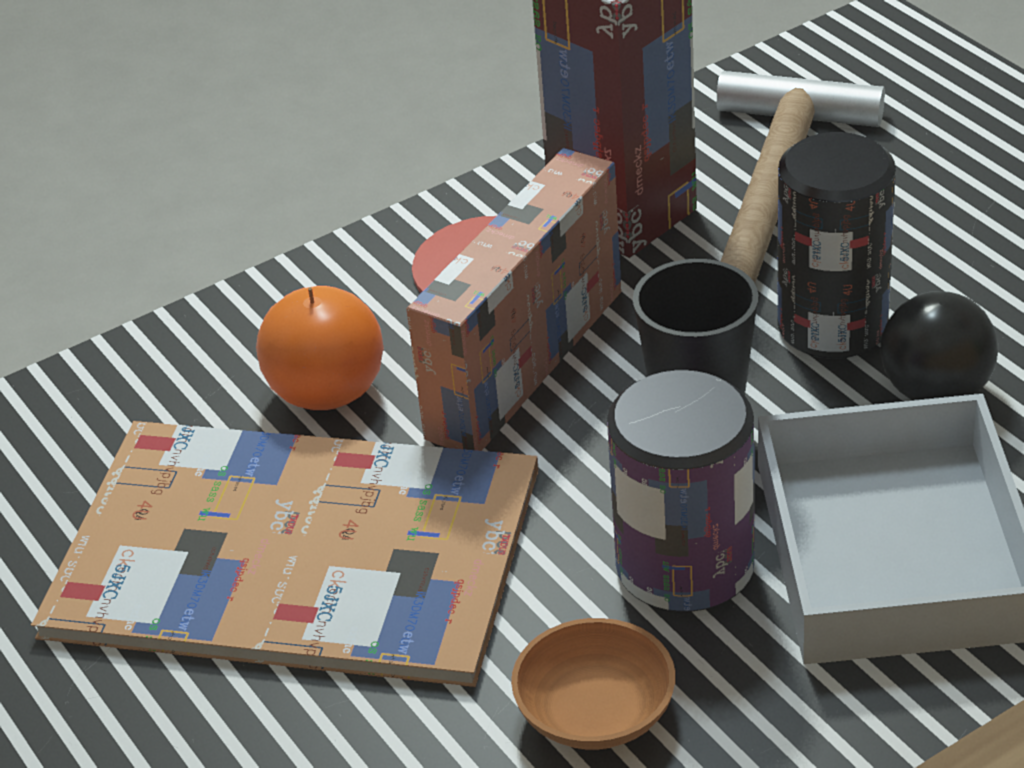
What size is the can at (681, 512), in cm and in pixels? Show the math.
Actual size ≈ 12.6 cm
Edge pixels: (680, 371), (682, 611)
Size in pixels = √((682 − 680)² + (611 − 371)²) = 240 px
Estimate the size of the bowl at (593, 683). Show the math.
Actual size ≈ 8.1 cm
Edge pixels: (511, 683), (674, 683)
Size in pixels = 674 − 511 = 163 px
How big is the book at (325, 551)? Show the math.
Actual size ≈ 24.4 cm
Edge pixels: (81, 525), (508, 571)
Size in pixels = √((508 − 81)² + (571 − 525)²) = 429 px
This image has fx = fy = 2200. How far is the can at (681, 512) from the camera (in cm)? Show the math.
Distance = focal length × actual size / size in pixels = 2200 × 12.6 / 240 = 115.5 cm
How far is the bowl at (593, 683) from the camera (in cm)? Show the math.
Distance = focal length × actual size / size in pixels = 2200 × 8.1 / 163 = 109.3 cm
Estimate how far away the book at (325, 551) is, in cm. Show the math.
Distance = focal length × actual size / size in pixels = 2200 × 24.4 / 429 = 125.1 cm
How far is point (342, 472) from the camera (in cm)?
123.9
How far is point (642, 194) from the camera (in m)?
1.37
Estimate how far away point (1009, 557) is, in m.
1.16
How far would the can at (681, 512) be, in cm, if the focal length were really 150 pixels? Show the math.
Distance = focal length × actual size / size in pixels = 150 × 12.6 / 240 = 7.9 cm
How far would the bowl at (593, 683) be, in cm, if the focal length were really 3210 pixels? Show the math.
Distance = focal length × actual size / size in pixels = 3210 × 8.1 / 163 = 159.5 cm
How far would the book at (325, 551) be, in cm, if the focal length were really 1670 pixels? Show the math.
Distance = focal length × actual size / size in pixels = 1670 × 24.4 / 429 = 95.0 cm
